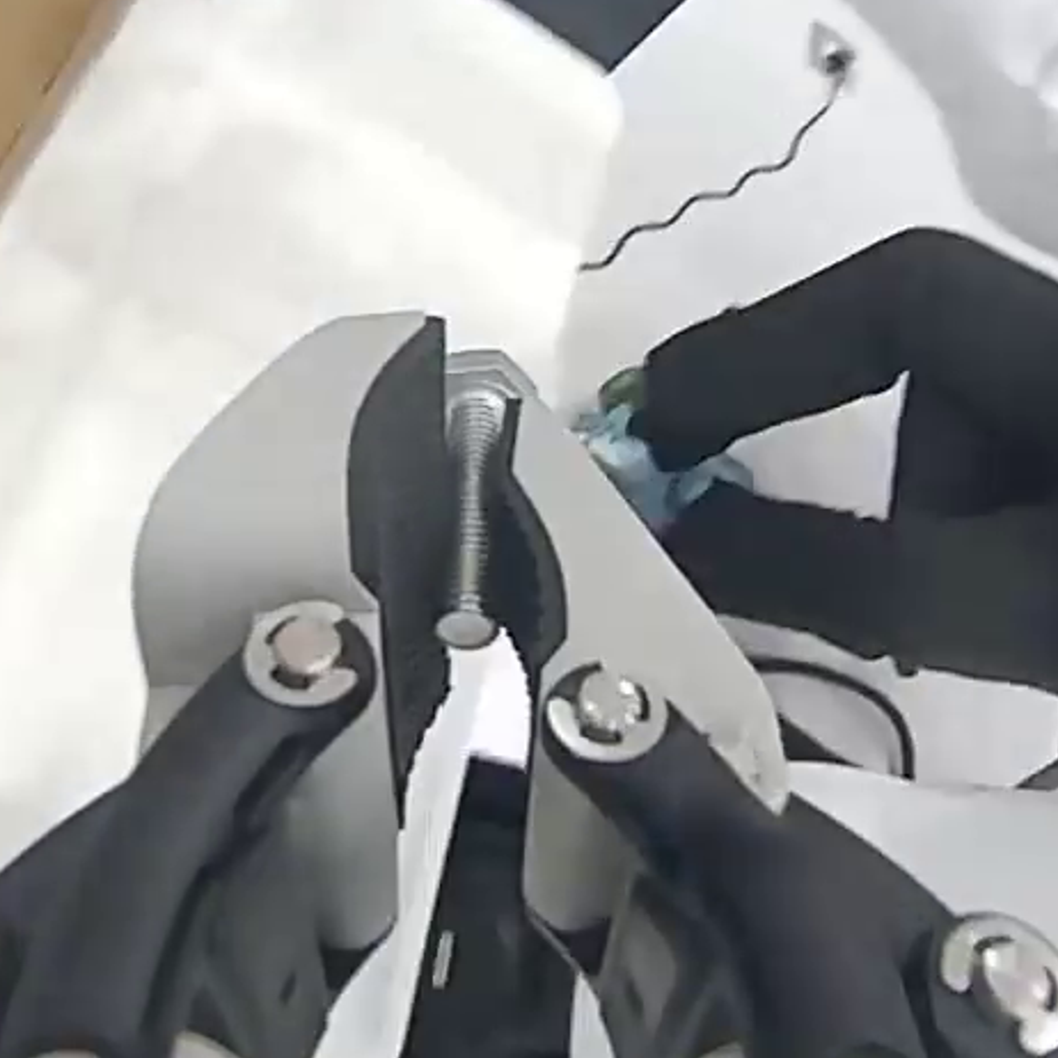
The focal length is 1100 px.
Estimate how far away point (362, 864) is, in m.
0.093
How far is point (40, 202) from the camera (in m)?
0.507
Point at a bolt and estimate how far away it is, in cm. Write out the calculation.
Pixel: (482, 411)
Opposite edges: (466, 649), (479, 389)
Apparent size = sqrt((479 - 466)**2 + (649 - 389)**2) = 260 px
Real size ~ 3.1 cm
Depth = focal length * real size / apparent size = 1100 * 3.1 / 260 = 13.1 cm
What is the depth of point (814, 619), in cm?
118.4
